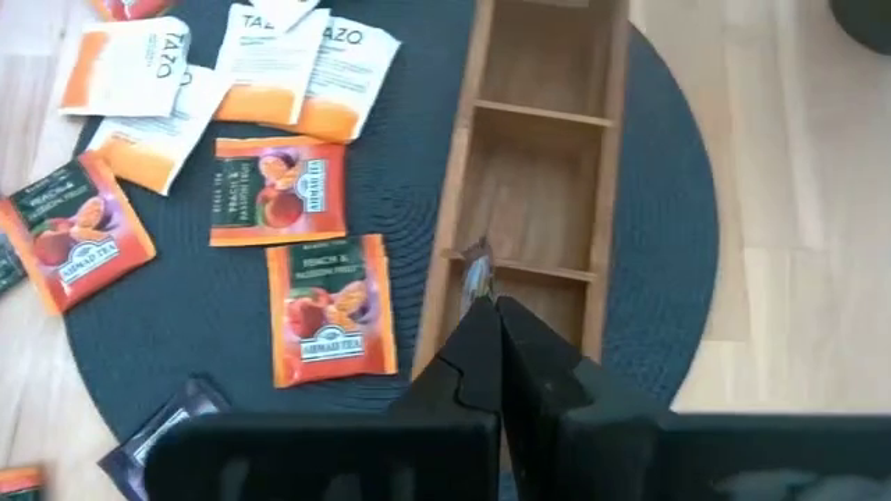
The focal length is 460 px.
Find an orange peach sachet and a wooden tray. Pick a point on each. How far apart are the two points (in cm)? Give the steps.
Orange peach sachet: pixel (70, 223), depth ~ 26.0 cm
Wooden tray: pixel (536, 138), depth ~ 24.7 cm
Offset across the image ~ 27.1 cm
Depth offset = 26.0 - 24.7 = 1.3 cm
Distance = sqrt(offset across the image**2 + depth offset**2) = sqrt(27.1**2 + 1.3**2) = 27.1 cm
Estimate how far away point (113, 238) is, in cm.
25.9
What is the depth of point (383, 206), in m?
0.265
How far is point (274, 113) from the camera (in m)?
0.270
